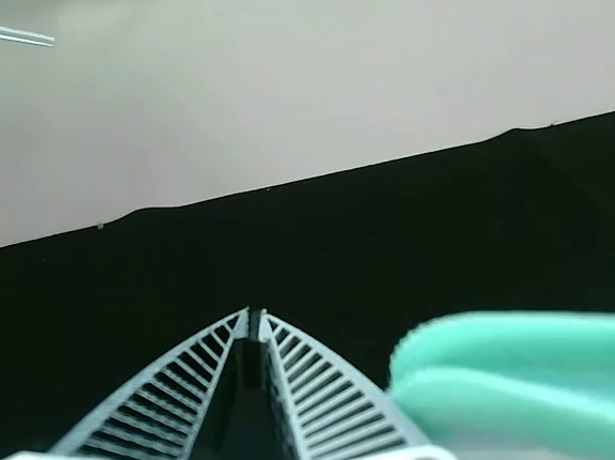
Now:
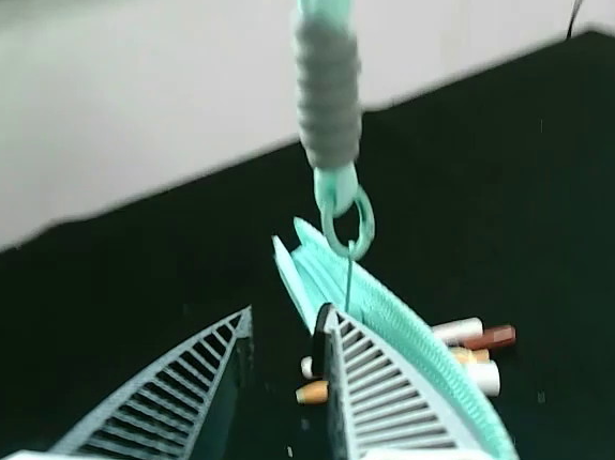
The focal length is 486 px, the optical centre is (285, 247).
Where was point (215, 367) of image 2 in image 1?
on the gripper
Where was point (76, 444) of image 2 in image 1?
on the gripper
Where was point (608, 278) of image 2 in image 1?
out of view
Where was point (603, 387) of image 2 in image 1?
out of view
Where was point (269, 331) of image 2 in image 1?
hidden
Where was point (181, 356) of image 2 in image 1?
on the gripper
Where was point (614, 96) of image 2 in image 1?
out of view
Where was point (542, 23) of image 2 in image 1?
out of view
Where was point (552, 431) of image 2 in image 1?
out of view
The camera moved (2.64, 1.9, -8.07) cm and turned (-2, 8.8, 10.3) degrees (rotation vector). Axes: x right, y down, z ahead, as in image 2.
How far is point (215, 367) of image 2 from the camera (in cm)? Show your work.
In image 1: it moves with the camera, so can't triangulate
Depth ≈ 11.1 cm
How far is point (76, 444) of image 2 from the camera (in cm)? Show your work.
In image 1: it moves with the camera, so can't triangulate
Depth ≈ 8.4 cm
